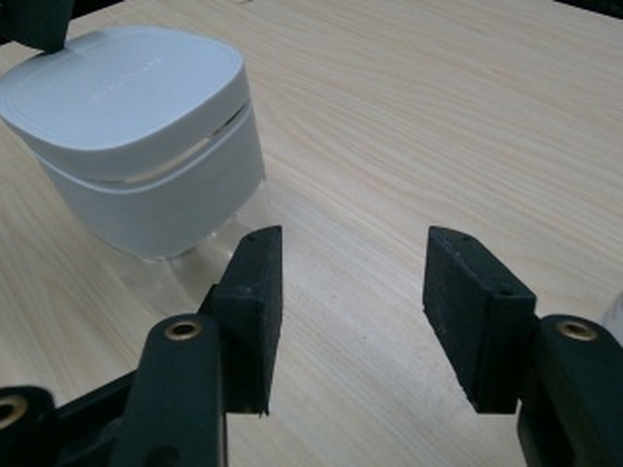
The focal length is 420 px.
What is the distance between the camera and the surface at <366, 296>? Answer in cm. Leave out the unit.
22.4
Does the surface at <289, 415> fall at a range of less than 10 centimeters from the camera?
no
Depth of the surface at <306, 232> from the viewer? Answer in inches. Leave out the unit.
9.9
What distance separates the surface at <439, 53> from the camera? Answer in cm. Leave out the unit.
37.9
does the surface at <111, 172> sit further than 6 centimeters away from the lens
yes
